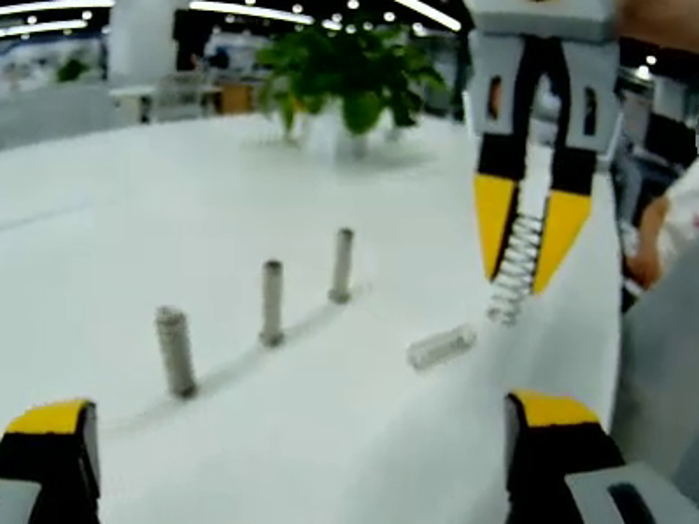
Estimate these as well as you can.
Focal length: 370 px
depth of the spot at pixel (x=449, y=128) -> The depth is 146.5 centimeters.
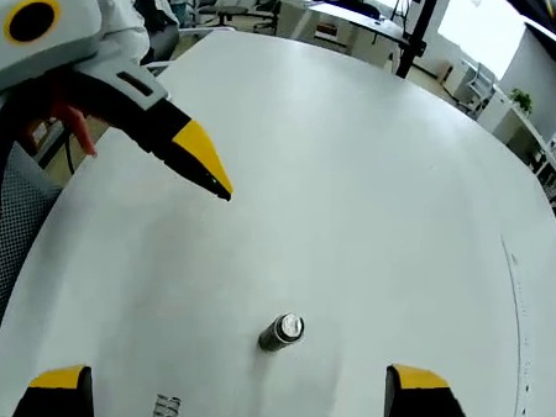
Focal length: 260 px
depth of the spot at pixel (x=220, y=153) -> The depth is 25.4 centimeters.
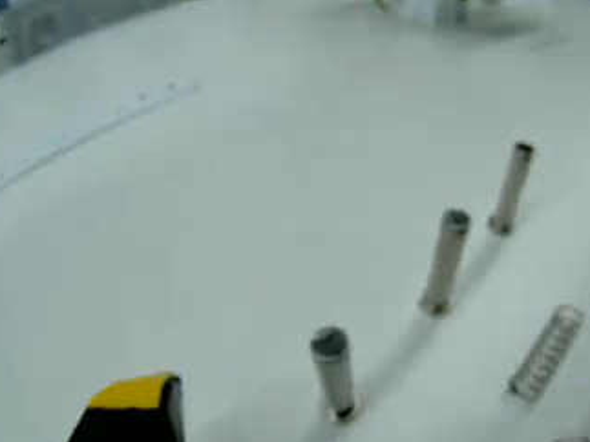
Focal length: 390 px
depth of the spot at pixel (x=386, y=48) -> The depth is 45.7 centimeters.
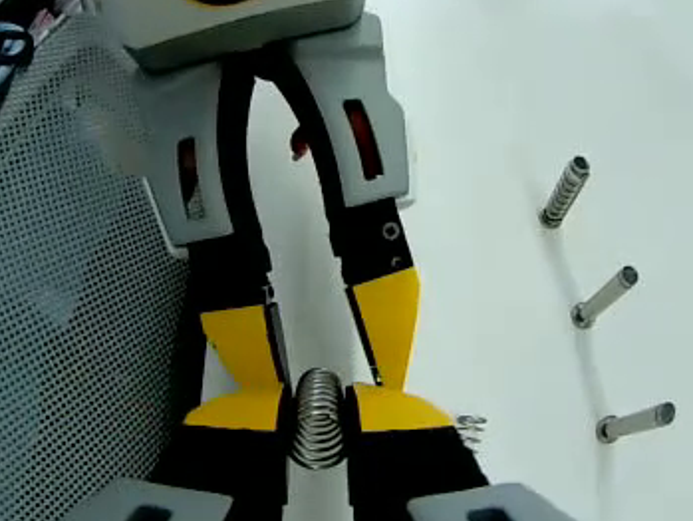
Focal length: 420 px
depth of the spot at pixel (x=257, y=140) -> The depth is 30.6 centimeters.
